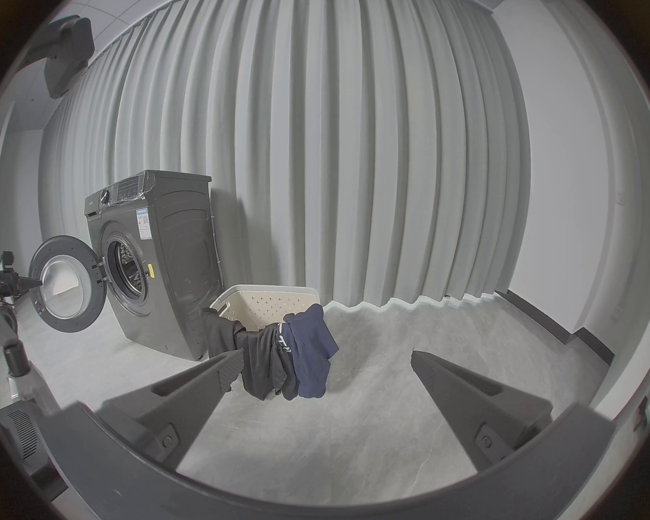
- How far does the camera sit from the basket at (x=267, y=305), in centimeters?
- 74.6 cm
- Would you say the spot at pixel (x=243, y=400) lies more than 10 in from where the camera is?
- yes
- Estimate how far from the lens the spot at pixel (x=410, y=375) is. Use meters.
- 0.666 m
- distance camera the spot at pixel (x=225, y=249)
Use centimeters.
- 101.9 cm
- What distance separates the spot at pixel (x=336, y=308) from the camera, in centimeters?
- 120.3 cm
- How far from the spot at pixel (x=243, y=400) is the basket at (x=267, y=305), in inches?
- 15.8 in
